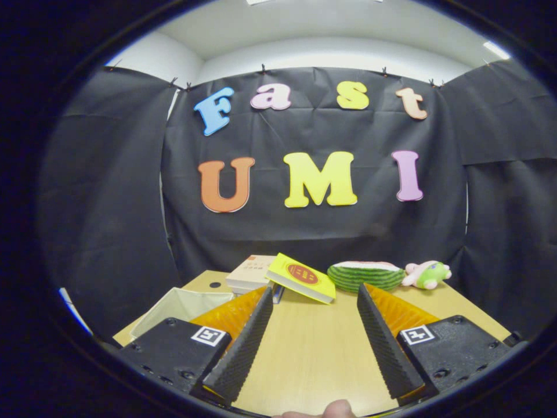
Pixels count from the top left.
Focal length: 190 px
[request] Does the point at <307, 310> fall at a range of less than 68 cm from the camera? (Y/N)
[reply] Y
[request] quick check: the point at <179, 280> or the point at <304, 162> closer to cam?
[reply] the point at <304, 162>
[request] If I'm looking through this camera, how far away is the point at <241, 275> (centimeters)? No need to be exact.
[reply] about 62 cm
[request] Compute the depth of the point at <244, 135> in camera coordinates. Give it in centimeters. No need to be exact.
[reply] about 91 cm
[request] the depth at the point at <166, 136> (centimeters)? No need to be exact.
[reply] about 96 cm
